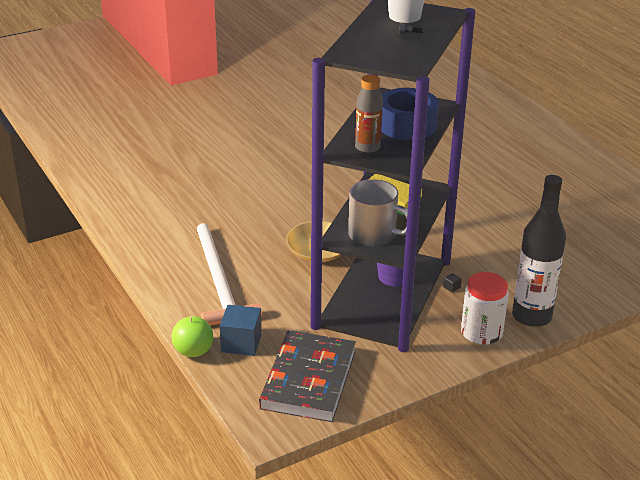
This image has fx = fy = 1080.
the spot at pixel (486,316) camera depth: 6.3 feet
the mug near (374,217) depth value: 6.1 feet
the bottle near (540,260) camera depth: 6.3 feet
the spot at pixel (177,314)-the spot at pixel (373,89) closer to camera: the spot at pixel (373,89)
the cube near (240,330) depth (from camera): 6.3 feet
